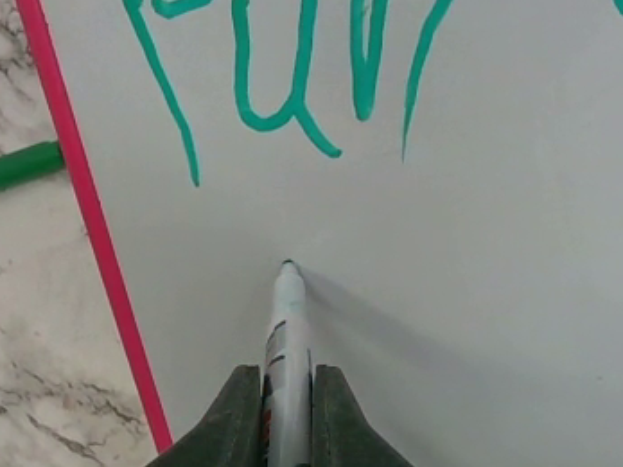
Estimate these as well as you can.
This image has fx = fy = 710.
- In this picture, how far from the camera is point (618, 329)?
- 17.6 centimeters.
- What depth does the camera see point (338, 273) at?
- 18.4 centimeters.
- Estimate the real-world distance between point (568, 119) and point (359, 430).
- 9.3 centimeters.
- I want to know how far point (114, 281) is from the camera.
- 19.8 centimeters.
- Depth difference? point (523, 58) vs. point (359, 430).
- 5.2 centimeters.
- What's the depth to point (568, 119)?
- 16.0 centimeters.
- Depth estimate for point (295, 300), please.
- 16.8 centimeters.
